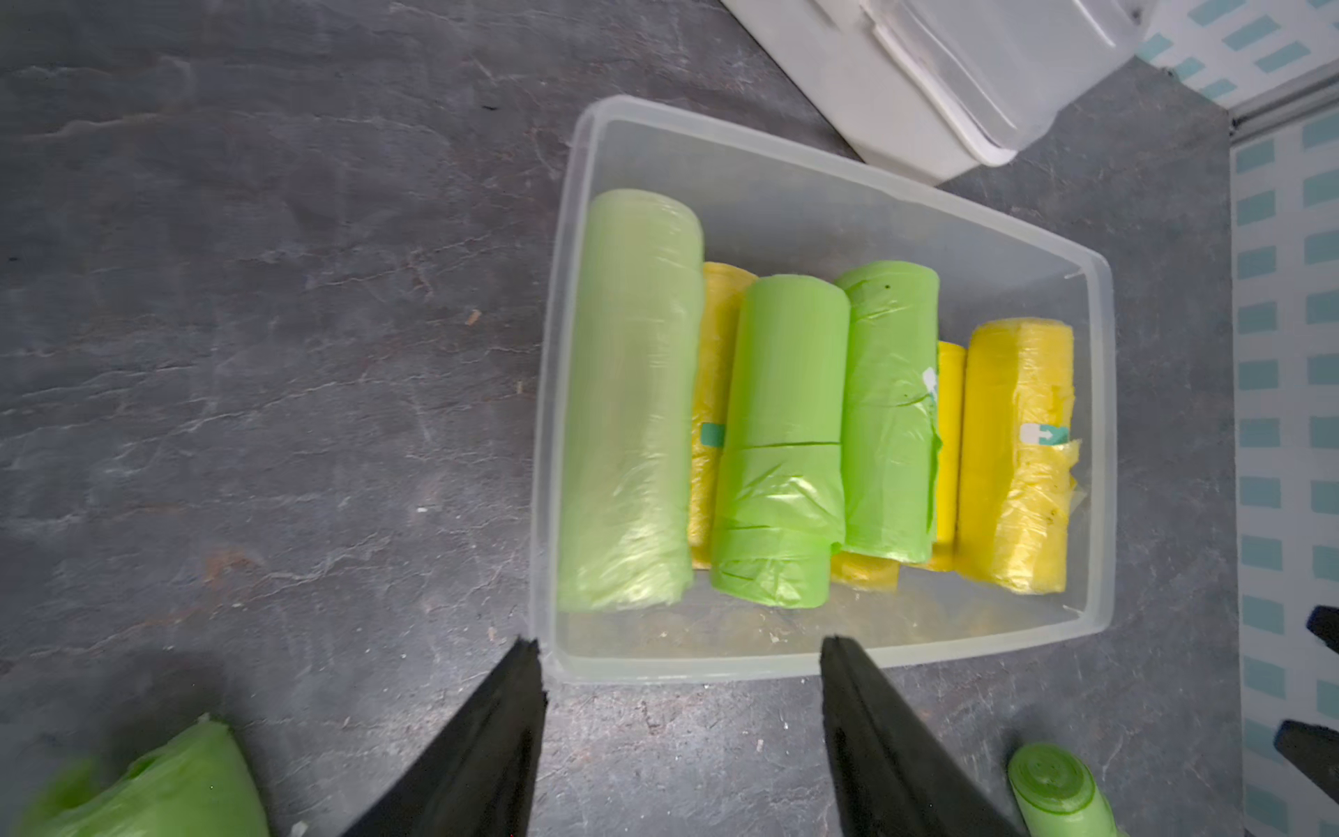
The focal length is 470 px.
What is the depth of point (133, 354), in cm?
18.8
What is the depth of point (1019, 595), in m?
0.263
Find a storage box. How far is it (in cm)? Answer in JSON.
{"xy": [797, 210], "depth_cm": 22.9}
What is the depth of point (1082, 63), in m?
0.217
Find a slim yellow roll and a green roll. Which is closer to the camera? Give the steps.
Slim yellow roll: pixel (727, 280), depth ≈ 22.8 cm
Green roll: pixel (778, 527), depth ≈ 17.9 cm
Comparison: 17.9 < 22.8
Answer: green roll
